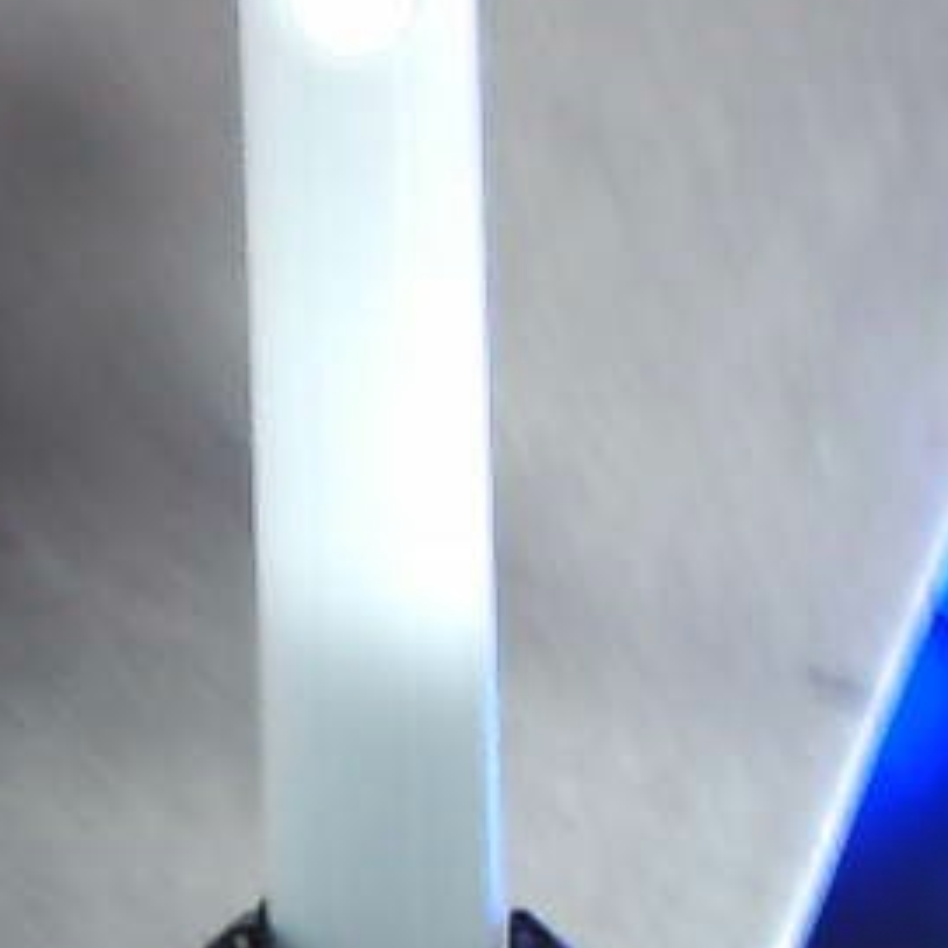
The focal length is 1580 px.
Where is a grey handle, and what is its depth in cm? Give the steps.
Location: (372, 505)
Edge pixels: (261, 646), (495, 640)
Size in pixels = sqrt((495 - 261)**2 + (646 - 640)**2) = 234 px
Physical size ~ 1.7 cm
Distance = focal length * physical size / size in pixels = 1580 * 1.7 / 234 = 11.5 cm
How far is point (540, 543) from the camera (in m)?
0.251
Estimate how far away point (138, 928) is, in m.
0.260
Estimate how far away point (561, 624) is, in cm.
25.1
